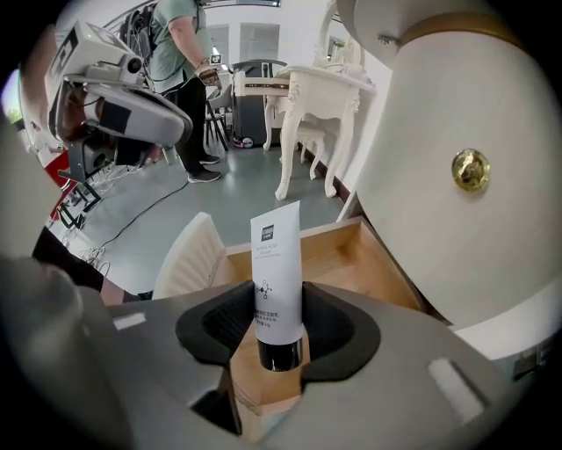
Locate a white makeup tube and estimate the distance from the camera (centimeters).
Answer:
[277, 264], 9.0 centimeters

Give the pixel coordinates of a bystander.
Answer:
[189,52]

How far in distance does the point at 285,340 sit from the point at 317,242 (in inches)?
7.47

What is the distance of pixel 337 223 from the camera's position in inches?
9.60

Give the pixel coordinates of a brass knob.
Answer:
(471,168)

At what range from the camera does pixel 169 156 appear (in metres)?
1.44

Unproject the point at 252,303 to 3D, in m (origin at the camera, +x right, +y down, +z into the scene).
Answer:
(-0.022, 0.064, 0.091)

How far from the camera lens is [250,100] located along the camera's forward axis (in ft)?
3.90

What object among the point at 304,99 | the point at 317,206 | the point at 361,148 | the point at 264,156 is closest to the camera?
the point at 304,99

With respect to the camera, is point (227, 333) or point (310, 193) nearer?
point (227, 333)

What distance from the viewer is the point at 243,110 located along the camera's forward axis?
125.9cm

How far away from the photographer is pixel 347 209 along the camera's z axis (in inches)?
9.89

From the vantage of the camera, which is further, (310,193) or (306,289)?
(310,193)

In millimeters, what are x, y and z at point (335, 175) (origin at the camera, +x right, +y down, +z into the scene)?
(437, -355, 977)

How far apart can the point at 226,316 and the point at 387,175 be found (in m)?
0.19

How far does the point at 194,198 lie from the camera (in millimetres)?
948

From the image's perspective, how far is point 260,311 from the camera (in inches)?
3.35

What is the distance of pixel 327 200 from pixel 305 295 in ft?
3.12

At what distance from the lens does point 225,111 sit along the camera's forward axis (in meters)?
1.65

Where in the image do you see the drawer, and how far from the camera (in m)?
(351, 255), 0.290 m

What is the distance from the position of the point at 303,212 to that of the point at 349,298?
828 millimetres
